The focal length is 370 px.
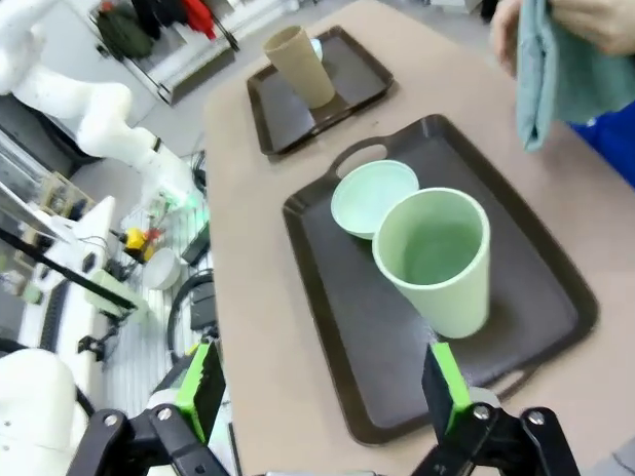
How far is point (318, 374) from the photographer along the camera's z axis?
428mm

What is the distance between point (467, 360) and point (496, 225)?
16.8 cm

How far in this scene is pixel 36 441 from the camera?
0.284 m

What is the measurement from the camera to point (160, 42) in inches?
138.18

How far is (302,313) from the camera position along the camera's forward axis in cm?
48.6

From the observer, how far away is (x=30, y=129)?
386.2cm

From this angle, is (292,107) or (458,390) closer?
(458,390)

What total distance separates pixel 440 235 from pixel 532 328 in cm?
14.7

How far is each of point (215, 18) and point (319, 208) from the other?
3.941 meters

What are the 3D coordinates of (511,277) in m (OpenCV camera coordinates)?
(0.214, 0.043, 0.374)

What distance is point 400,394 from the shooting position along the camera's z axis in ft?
1.198

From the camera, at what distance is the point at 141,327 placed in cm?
86.2

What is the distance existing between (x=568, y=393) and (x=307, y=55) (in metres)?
0.642

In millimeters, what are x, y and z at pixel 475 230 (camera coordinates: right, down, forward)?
(128, -7, 284)

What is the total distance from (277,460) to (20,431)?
313 mm

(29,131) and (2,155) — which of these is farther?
(29,131)

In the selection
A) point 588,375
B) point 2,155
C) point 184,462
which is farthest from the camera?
point 2,155

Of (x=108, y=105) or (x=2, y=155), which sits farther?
(x=2, y=155)

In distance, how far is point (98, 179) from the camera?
378.2 centimetres

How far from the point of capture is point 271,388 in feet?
1.461

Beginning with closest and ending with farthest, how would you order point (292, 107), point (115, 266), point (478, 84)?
point (478, 84), point (292, 107), point (115, 266)

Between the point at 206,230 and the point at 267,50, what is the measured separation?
0.472 metres

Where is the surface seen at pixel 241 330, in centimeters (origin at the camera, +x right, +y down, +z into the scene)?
(-10.8, 13.3, 51.6)
